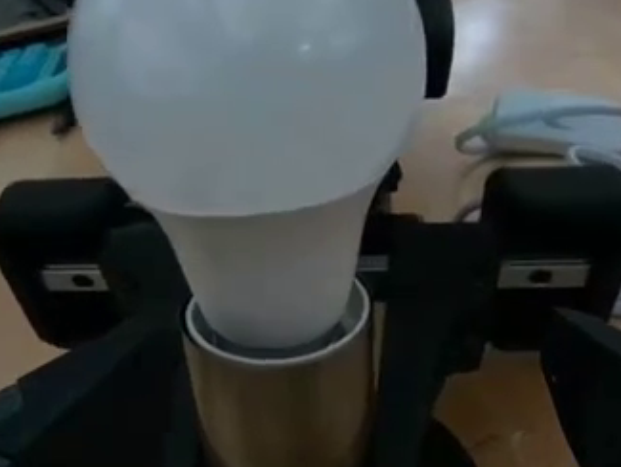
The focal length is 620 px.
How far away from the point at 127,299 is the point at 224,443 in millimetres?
63

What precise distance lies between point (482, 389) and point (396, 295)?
0.068 metres

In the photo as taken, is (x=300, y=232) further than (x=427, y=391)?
No

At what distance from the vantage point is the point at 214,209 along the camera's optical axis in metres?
0.090

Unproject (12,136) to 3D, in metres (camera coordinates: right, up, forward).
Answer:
(-0.206, 0.066, 0.422)

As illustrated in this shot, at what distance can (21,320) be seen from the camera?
0.267 meters

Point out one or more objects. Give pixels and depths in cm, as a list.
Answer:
- brass socket tube (268, 437): 11.8 cm
- white lightbulb (245, 66): 8.3 cm

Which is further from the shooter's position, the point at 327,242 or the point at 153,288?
the point at 153,288

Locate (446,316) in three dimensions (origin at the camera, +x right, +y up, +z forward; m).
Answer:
(0.034, -0.021, 0.158)

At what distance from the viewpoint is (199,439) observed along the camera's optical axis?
13.4 cm

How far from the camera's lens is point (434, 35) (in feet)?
0.543

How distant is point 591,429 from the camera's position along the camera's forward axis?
3.58 inches

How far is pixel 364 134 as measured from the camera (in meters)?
0.091

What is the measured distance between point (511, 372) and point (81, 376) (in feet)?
0.549

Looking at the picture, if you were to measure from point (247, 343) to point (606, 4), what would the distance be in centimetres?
45.8

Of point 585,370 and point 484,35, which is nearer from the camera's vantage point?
point 585,370

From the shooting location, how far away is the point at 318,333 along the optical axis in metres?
0.116

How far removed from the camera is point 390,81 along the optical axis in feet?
0.301
